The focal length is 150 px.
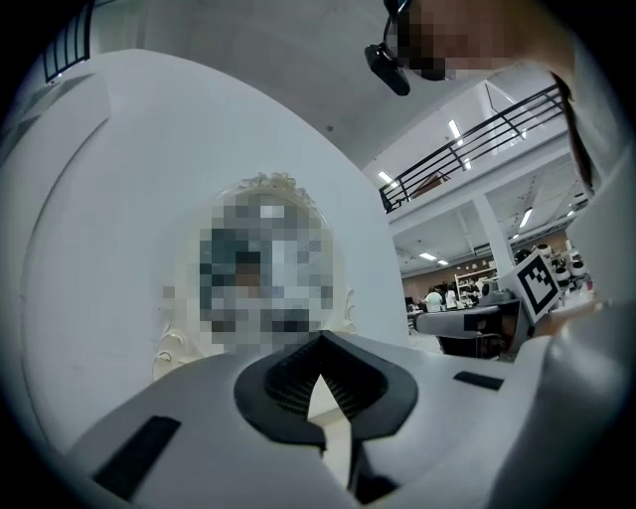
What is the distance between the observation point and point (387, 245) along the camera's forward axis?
0.967 meters

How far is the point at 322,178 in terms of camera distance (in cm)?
75.3

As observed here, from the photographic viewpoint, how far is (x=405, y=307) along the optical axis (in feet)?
2.926

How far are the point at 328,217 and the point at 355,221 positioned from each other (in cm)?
21.1

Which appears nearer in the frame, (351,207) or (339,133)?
(351,207)

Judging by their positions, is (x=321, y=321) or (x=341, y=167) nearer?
(x=321, y=321)

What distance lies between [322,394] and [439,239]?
4.120 m

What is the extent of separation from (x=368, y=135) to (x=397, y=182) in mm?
1484

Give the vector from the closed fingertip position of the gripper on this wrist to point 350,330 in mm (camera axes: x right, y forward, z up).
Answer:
(124, 405, -224)

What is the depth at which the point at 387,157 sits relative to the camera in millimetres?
3498

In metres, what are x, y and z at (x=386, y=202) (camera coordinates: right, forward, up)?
(1.663, 3.197, 1.250)

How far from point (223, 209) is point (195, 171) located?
7.54 inches

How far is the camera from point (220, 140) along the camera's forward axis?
1.556 ft

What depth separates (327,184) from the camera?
75.9cm

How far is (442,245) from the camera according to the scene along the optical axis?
3.332 meters

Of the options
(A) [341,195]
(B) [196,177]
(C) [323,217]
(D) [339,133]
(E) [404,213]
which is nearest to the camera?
(B) [196,177]

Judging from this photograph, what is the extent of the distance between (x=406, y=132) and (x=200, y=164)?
4436 mm

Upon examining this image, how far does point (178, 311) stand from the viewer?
10.41 inches

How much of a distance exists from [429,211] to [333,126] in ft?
10.129

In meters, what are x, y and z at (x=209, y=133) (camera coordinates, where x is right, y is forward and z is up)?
(-0.451, 0.455, 0.523)

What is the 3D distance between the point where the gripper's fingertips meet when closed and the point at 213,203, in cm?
46.3

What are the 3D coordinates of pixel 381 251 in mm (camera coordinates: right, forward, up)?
(411, 884, 30)

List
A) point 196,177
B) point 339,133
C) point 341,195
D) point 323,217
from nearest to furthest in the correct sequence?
point 196,177 < point 323,217 < point 341,195 < point 339,133

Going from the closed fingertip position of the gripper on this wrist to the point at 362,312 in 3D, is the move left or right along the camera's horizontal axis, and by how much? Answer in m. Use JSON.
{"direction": "right", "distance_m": 0.201}

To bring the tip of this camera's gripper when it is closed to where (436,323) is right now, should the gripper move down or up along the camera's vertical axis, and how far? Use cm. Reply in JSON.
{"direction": "down", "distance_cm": 2.7}

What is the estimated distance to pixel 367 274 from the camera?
0.718m

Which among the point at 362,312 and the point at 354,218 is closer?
the point at 362,312
